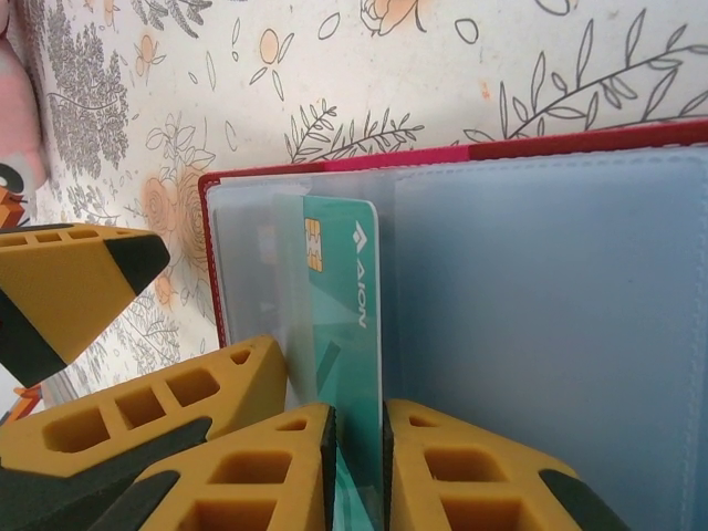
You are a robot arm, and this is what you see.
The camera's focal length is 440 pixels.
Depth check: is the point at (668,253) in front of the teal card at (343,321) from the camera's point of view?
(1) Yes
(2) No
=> 1
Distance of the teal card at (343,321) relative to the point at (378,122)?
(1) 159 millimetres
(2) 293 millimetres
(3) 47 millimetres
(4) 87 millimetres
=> 3
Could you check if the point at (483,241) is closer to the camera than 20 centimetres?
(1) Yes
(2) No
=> 1
